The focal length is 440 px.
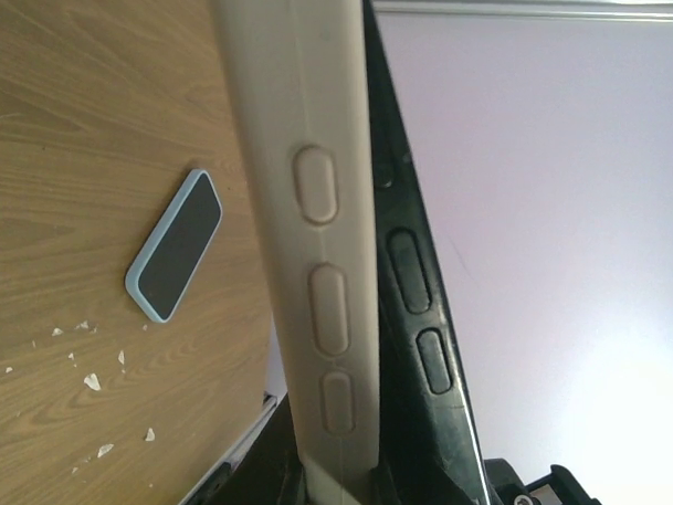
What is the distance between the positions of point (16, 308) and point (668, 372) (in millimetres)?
848

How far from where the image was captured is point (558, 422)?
72.0 cm

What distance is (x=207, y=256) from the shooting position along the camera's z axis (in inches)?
19.75

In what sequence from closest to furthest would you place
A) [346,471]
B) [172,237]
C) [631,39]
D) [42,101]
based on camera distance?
1. [346,471]
2. [42,101]
3. [172,237]
4. [631,39]

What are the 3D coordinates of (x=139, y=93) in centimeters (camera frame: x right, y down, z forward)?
(-16.1, -13.0, 35.4)

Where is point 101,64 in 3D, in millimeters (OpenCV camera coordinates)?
(-169, -135, 310)

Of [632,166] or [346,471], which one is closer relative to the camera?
[346,471]

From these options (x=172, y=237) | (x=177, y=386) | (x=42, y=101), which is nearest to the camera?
(x=42, y=101)

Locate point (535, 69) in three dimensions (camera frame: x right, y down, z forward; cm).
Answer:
(31.9, -29.4, 69.3)

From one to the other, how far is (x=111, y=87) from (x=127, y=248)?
0.416 feet

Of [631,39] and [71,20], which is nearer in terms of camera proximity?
[71,20]

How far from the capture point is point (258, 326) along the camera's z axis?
690 mm

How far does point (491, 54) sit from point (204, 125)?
0.499 m

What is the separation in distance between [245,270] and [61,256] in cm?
32.4

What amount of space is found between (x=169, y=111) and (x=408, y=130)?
447mm

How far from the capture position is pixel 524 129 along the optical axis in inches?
27.69

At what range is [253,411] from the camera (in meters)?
0.727

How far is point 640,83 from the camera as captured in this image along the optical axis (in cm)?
66.3

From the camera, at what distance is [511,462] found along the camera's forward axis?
0.744m

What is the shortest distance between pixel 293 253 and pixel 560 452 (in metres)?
0.847

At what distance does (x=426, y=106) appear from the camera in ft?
2.399

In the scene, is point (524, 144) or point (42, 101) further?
point (524, 144)

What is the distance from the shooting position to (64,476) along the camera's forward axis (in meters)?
0.326
